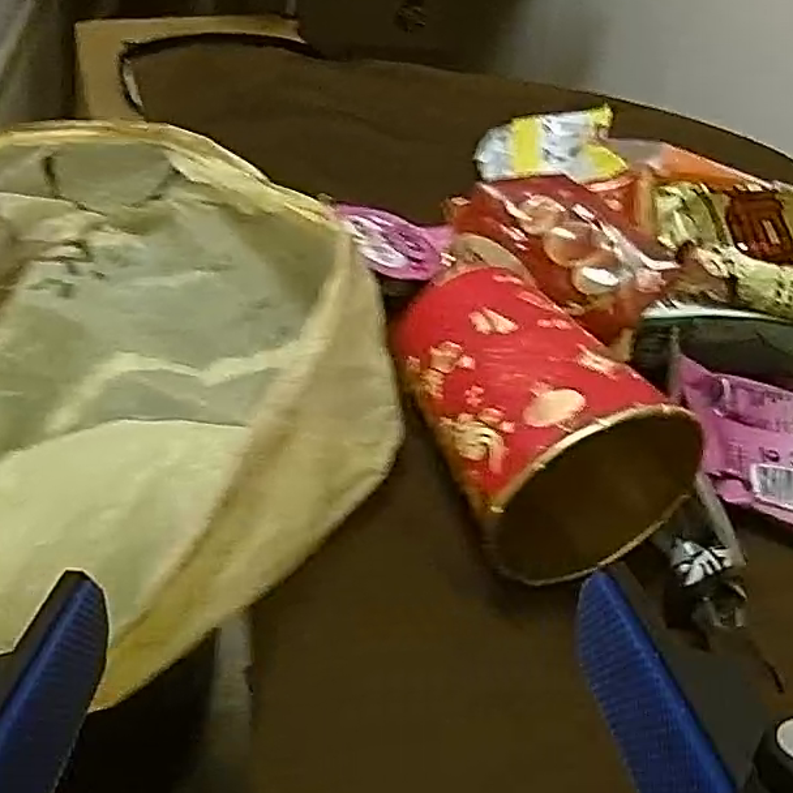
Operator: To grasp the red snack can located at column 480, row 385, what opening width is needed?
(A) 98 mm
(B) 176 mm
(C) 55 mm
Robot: (C) 55 mm
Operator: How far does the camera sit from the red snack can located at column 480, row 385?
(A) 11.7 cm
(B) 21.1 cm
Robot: (B) 21.1 cm
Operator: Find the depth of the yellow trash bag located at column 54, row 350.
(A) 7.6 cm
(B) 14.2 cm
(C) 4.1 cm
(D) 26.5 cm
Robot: (D) 26.5 cm
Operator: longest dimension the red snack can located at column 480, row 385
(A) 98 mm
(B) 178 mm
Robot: (A) 98 mm
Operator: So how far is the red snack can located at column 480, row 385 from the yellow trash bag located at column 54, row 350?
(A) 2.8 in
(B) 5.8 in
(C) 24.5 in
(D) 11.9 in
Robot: (B) 5.8 in
